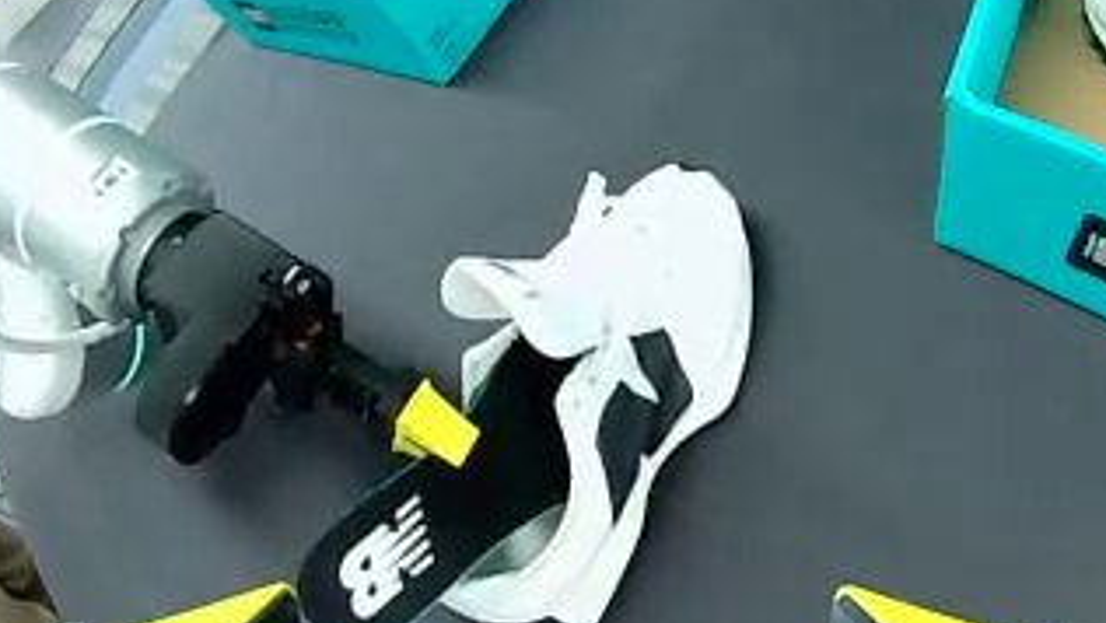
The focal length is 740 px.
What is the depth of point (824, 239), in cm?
44.0
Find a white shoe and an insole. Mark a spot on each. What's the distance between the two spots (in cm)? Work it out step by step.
White shoe: at (642, 295), depth: about 38.8 cm
Insole: at (400, 547), depth: about 32.4 cm
Offset in the image plane: about 16.6 cm
Depth offset = 38.8 - 32.4 = 6.4 cm
Straight-line distance = sqrt(offset in the image plane^2 + depth offset^2) = sqrt(16.6^2 + 6.4^2) = 17.8 cm
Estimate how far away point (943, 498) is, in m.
0.360
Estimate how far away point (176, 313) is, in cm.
31.8
